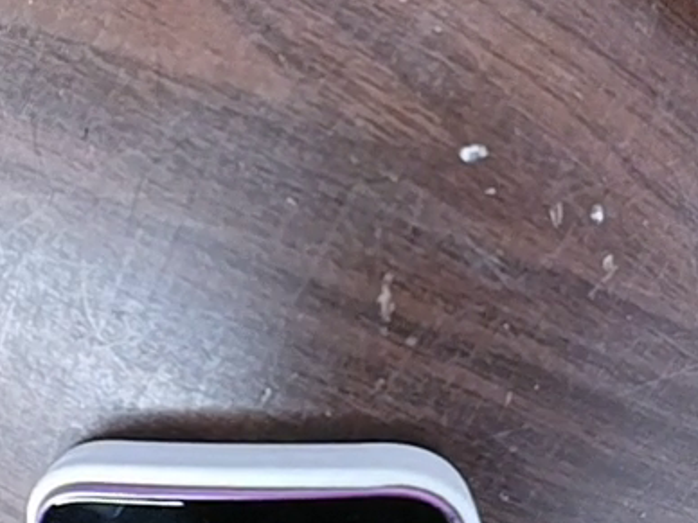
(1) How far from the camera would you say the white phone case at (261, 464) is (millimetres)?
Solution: around 80 mm
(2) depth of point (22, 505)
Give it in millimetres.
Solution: around 86 mm
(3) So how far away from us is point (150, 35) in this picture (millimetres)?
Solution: around 72 mm
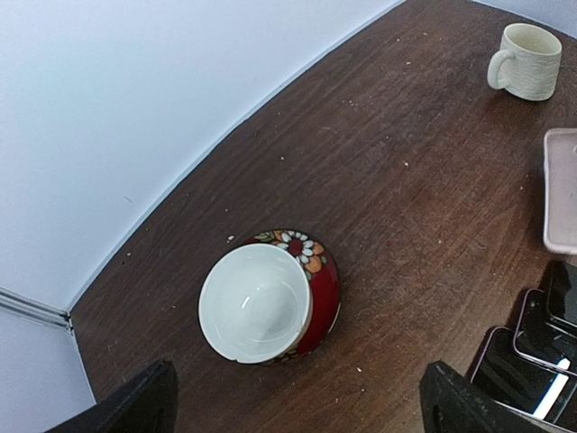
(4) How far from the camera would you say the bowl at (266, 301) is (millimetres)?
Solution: around 320 mm
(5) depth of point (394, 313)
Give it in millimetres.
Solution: around 292 mm
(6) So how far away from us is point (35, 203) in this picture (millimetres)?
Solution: around 366 mm
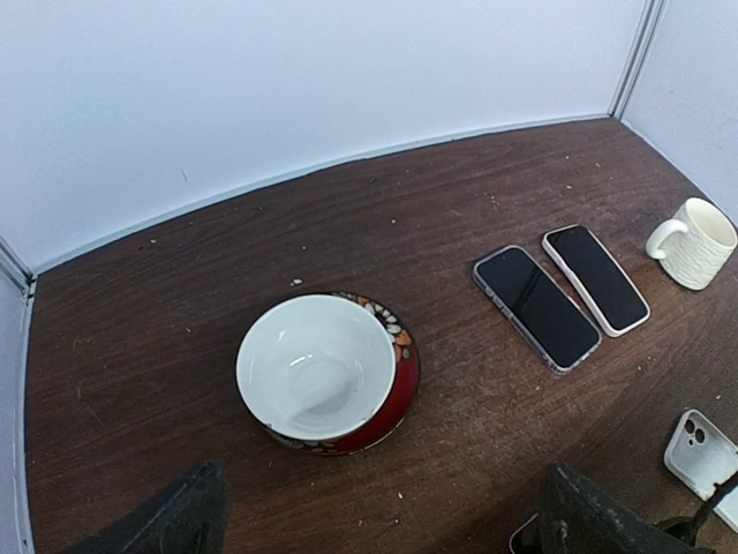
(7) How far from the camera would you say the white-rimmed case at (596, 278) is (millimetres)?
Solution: around 402 mm
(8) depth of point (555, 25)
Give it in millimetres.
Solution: around 504 mm
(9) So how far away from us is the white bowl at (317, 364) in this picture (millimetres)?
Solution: around 319 mm
